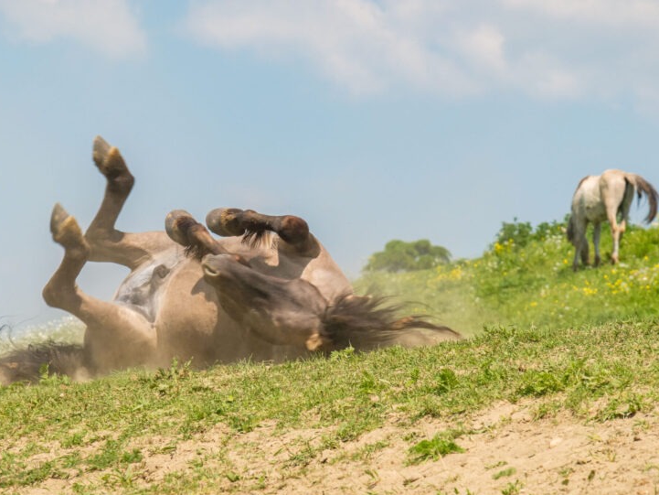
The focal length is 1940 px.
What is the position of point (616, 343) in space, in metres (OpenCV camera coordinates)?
(1.83, 0.61, 12.43)

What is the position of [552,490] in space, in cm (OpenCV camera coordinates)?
(86, 94, 753)

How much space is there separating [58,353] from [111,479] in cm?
791

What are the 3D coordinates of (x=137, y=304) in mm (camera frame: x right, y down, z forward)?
(-1806, 533, 18234)

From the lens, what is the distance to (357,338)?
1605cm

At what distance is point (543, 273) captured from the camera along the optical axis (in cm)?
3486

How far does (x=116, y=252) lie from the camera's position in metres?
18.9

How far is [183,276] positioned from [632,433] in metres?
9.70

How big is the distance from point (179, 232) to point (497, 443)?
894 centimetres

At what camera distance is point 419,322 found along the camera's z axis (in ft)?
54.1

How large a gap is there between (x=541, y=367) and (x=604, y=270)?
20.6 metres

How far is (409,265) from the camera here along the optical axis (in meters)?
55.8

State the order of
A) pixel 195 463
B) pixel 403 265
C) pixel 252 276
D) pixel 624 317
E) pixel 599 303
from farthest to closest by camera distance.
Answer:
1. pixel 403 265
2. pixel 599 303
3. pixel 624 317
4. pixel 252 276
5. pixel 195 463

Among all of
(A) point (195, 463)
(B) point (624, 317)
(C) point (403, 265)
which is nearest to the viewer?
(A) point (195, 463)

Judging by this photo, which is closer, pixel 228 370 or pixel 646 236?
pixel 228 370

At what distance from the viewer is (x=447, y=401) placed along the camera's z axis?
10.1 m

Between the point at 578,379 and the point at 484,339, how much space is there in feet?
13.4

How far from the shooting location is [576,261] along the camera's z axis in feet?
111

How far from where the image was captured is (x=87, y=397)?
1327 cm

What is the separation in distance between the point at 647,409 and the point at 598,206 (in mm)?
26163

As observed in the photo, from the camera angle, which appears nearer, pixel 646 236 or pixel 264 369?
pixel 264 369

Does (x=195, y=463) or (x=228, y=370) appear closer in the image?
(x=195, y=463)

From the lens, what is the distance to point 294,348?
16.4m
